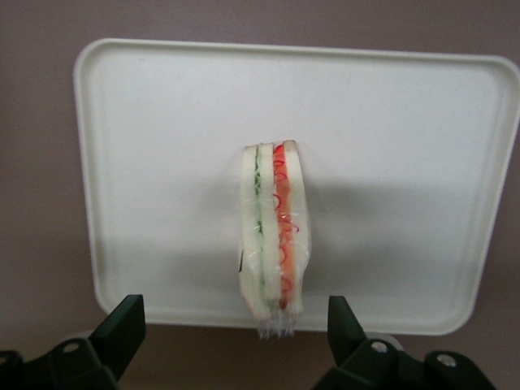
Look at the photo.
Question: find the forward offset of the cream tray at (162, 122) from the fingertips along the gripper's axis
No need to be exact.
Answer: 14 cm or so.

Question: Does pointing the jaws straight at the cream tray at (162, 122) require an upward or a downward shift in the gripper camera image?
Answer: Looks like up.

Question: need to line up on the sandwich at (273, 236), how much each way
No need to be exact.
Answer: Correction is 2 cm right and 1 cm up.

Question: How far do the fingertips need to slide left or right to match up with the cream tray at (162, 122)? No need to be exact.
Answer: Probably 8 cm left.

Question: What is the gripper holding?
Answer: The gripper isn't holding anything.

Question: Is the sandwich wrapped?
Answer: Yes, it is in clear plastic wrap.

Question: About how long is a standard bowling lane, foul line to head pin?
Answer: About 60 feet (18 metres)

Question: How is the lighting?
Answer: Dim and soft, with faint shadows

